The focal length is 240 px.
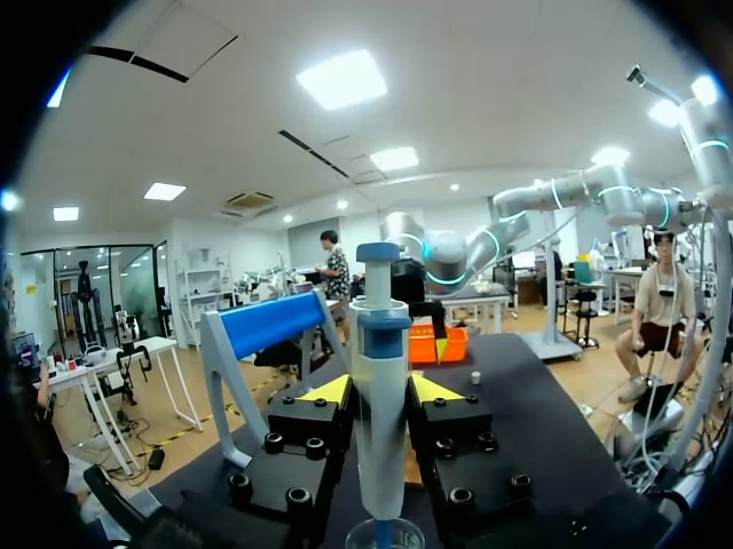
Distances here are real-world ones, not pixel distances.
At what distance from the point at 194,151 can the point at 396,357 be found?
3091 millimetres

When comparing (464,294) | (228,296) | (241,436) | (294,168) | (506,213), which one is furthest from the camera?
(228,296)

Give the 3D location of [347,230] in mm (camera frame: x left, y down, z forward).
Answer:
(752, -1369, 5839)

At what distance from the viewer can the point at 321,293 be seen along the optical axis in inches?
20.68

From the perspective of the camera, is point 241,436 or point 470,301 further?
point 470,301

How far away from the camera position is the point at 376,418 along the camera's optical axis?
0.282 feet

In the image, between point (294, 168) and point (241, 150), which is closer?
point (241, 150)

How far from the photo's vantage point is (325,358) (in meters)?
2.829

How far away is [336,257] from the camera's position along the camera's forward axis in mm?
3248

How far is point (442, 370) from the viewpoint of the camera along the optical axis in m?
0.654

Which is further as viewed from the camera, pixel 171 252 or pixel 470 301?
pixel 171 252

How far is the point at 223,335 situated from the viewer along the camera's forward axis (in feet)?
0.843

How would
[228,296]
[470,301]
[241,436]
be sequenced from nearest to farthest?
[241,436], [470,301], [228,296]

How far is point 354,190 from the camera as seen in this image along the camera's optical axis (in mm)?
4153

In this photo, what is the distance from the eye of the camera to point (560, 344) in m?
2.002

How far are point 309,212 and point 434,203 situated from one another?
281.1cm

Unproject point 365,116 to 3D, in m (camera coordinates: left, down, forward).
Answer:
(0.127, -1.749, 2.050)

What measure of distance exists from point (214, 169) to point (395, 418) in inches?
138.34

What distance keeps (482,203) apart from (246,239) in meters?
5.625

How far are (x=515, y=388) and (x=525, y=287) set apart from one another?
5173 mm

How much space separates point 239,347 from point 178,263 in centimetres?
482.4

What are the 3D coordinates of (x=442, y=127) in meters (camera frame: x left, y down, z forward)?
(-0.755, -1.867, 2.343)

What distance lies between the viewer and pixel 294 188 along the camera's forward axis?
374.2 cm
